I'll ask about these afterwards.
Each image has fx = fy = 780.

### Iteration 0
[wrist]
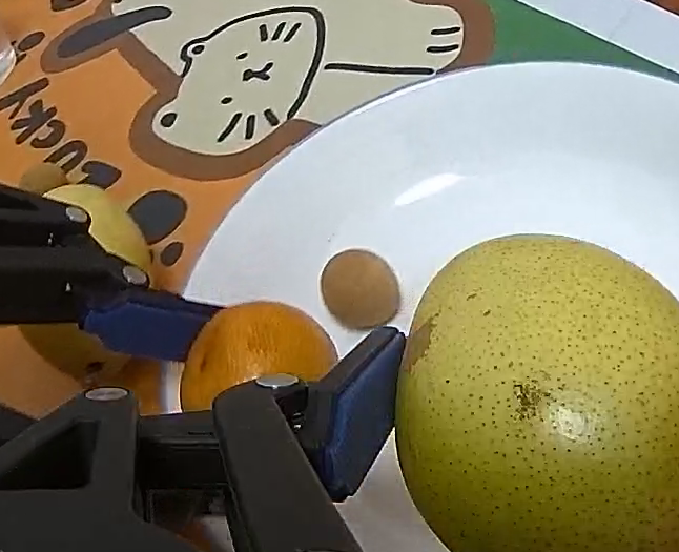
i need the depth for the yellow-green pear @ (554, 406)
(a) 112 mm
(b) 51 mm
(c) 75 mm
(a) 112 mm
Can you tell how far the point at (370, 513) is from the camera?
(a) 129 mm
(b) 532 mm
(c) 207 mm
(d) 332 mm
(c) 207 mm

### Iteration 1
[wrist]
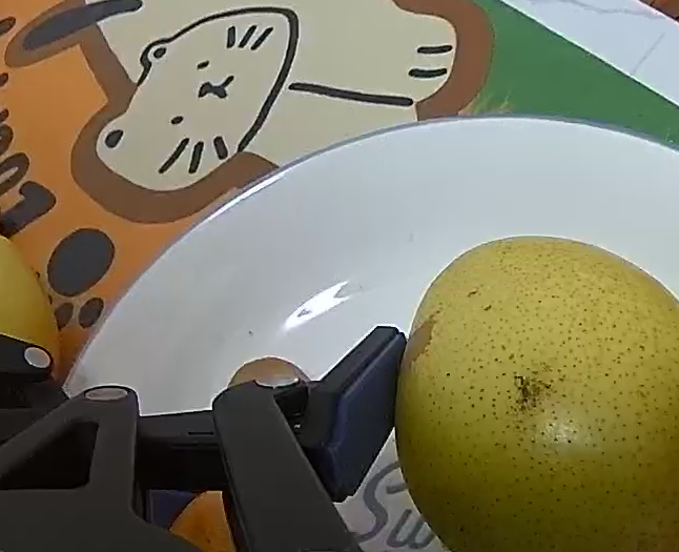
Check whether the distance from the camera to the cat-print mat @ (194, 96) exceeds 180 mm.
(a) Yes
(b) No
(a) Yes
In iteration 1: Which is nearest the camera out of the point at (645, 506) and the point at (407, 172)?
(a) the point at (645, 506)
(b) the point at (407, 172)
(a) the point at (645, 506)

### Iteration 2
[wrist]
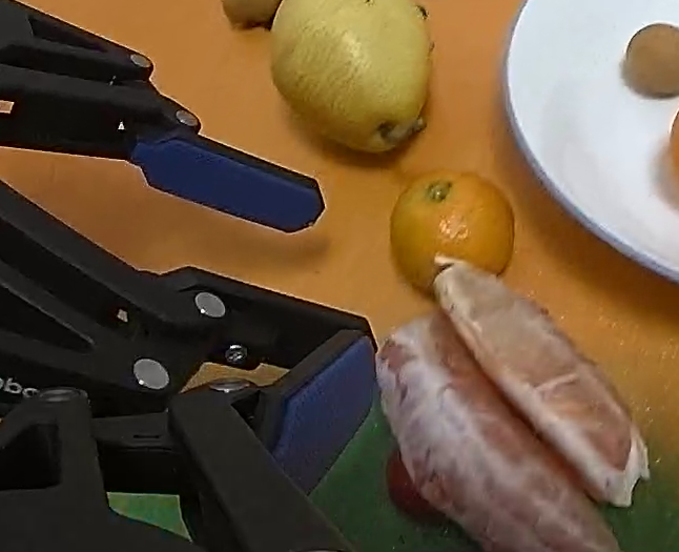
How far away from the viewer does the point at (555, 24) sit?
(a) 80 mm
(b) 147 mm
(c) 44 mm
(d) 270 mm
(d) 270 mm
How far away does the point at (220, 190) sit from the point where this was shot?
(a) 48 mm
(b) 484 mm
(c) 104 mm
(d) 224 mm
(d) 224 mm
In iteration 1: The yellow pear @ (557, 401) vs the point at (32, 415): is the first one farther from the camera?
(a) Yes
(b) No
(b) No
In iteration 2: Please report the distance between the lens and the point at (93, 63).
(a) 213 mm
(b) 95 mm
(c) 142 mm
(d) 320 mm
(a) 213 mm
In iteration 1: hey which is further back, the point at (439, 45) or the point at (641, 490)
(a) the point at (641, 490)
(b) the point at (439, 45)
(b) the point at (439, 45)
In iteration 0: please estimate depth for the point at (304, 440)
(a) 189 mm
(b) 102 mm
(b) 102 mm
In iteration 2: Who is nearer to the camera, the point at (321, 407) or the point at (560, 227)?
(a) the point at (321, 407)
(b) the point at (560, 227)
(a) the point at (321, 407)
